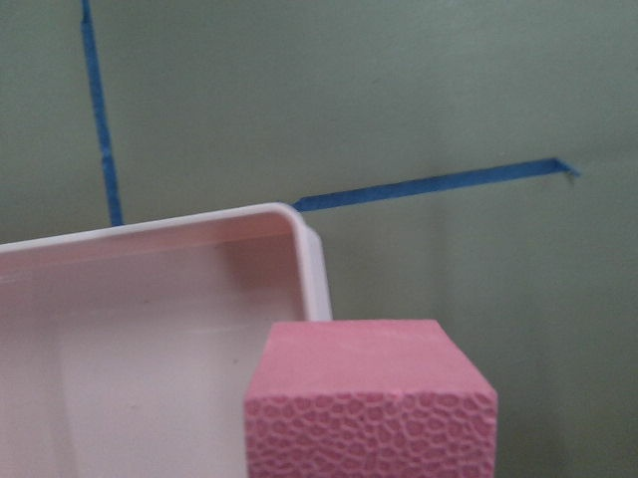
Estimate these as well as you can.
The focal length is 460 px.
Q: What's farther from the viewpoint: pixel 251,388 or pixel 503,121?
A: pixel 503,121
Q: What's the range from the camera to pixel 398,30?
A: 31.1 centimetres
Q: What's the difference between how far pixel 2,375 is and how far pixel 618,412 is from the camera?
A: 6.5 centimetres
Q: If I'm looking through this camera, how far away is pixel 253,460?
A: 9.5 centimetres
Q: Now find how far pixel 398,30 is from pixel 2,375.
A: 39.0 centimetres
Q: Give me the direct distance from pixel 251,388 to pixel 208,190.
A: 25.0 centimetres
